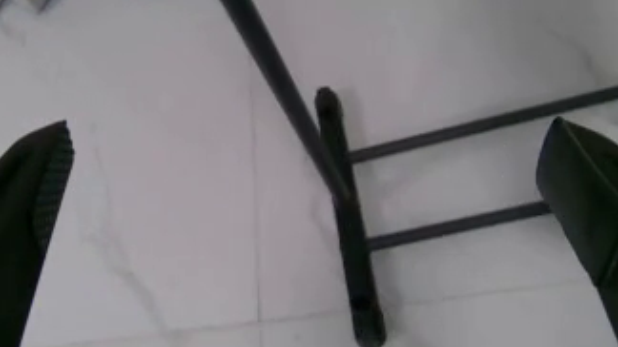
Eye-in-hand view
depth reading for the spot at pixel column 432, row 105: 96 cm.
3D distance between the spot at pixel column 290, row 155 and the spot at pixel column 103, row 195: 33 cm.
distance from camera to the spot at pixel column 290, row 155: 98 cm.
depth to the spot at pixel column 569, row 18: 97 cm.
distance camera to the spot at pixel column 599, row 16: 96 cm.
